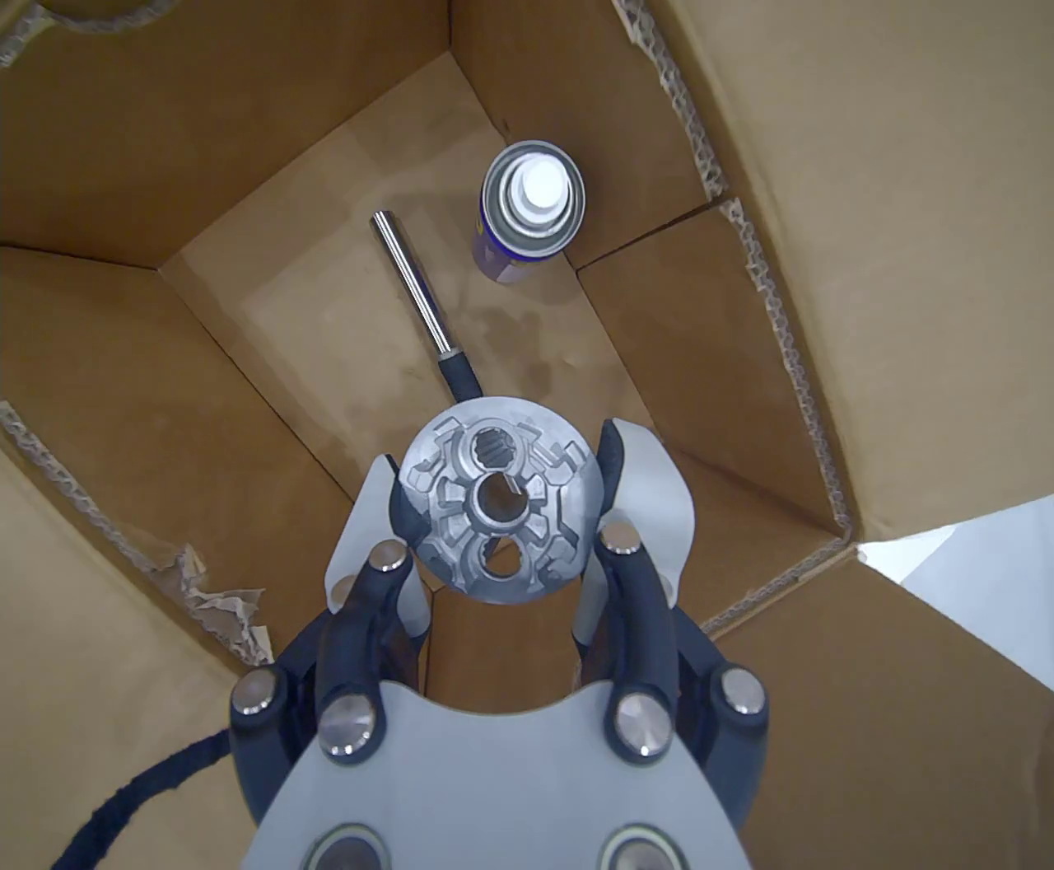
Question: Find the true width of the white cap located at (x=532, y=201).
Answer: about 2.3 cm

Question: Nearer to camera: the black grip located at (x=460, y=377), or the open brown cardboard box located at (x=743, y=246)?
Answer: the open brown cardboard box

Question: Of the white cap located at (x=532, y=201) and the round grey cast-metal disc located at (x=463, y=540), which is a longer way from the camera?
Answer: the white cap

